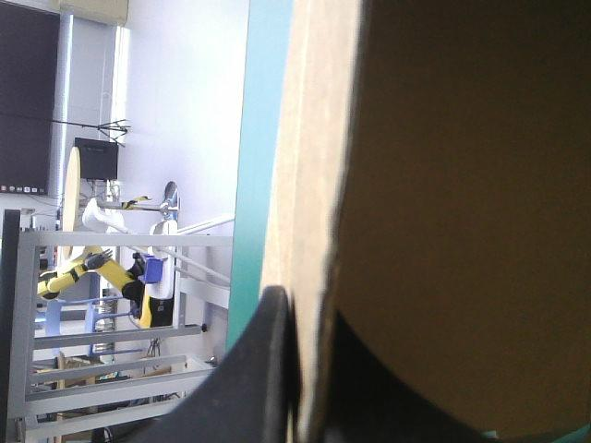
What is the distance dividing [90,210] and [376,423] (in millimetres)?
2227

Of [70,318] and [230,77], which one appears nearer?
[230,77]

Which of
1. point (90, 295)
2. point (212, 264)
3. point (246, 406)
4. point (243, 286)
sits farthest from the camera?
point (90, 295)

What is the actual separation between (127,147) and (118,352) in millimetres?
2218

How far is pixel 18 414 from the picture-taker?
4.638 ft

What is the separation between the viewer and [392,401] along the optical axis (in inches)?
2.66

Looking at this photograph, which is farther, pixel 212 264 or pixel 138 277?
pixel 138 277

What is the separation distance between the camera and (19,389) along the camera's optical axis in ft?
4.66

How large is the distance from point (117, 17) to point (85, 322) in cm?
323.5

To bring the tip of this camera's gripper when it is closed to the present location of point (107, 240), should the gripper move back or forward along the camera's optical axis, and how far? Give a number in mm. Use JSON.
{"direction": "forward", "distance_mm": 1539}

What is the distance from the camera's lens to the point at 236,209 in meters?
0.63

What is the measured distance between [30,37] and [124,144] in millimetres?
1335

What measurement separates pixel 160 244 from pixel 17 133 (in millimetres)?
3532

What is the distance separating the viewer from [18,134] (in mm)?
4493

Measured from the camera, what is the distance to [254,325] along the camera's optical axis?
9.4 centimetres

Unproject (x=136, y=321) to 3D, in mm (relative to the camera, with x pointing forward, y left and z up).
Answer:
(3335, 1134, -895)

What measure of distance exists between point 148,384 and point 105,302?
2504 millimetres

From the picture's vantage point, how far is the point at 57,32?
4699 millimetres

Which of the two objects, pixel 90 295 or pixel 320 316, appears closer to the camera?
pixel 320 316

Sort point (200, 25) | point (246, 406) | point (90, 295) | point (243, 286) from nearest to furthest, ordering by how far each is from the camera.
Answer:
point (246, 406)
point (243, 286)
point (200, 25)
point (90, 295)

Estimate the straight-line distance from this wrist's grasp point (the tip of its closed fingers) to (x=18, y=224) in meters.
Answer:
1.51

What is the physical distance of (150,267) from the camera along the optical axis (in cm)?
227.6

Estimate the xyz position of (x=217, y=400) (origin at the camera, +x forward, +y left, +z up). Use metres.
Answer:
(0.069, 0.011, -0.030)

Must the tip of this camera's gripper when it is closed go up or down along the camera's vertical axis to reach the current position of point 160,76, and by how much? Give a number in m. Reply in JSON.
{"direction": "up", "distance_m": 1.123}

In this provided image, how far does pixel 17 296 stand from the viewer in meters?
1.38

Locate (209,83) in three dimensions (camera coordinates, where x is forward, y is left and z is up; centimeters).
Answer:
(308.1, 56.1, 77.7)

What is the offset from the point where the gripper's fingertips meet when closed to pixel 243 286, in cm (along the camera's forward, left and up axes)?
(47.6, 6.6, -8.3)
